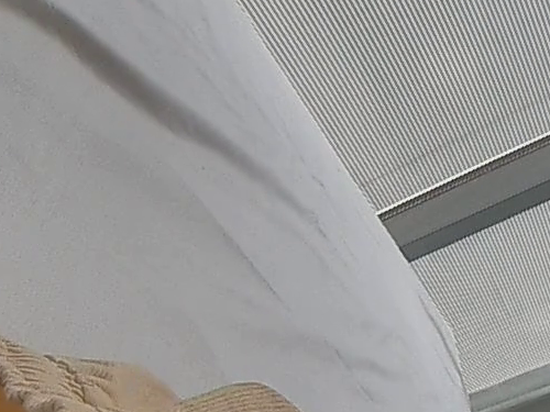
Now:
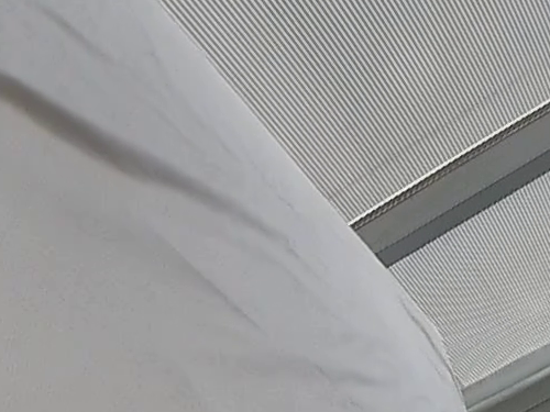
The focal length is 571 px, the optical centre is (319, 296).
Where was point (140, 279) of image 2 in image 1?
[170, 235]
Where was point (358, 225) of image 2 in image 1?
[383, 216]
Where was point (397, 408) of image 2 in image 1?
[407, 403]
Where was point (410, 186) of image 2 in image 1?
[435, 186]
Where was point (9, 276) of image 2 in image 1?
[39, 211]
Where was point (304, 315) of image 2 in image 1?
[326, 297]
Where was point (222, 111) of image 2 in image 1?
[265, 83]
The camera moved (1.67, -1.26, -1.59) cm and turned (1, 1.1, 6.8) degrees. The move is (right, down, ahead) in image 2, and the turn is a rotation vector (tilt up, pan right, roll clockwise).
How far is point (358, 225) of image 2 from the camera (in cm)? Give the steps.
Same point in image 1: (383, 216)
Lens distortion: small
Corrected for the turn = (383, 216) rotated by (-1, -1.1, -6.8) degrees = (363, 220)
Shift in x = 363 - 358 = 5 px, too small to triangulate
Depth by eye ~ 159.2 cm
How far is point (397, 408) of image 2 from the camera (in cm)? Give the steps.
Same point in image 1: (407, 403)
Lens distortion: small
Corrected for the turn = (407, 403) rotated by (-1, -1.1, -6.8) degrees = (409, 402)
Shift in x = 409 - 397 = 12 px
Pixels from centre = 409 - 319 = 90 px
Depth = (focal length * move right - pixels from centre * move ahead) / shift = (571 * 1.67 - 90 * (-1.59)) / 12 = (953.57 - (-143.1)) / 12 = 1096.67 / 12 = 91.4 cm
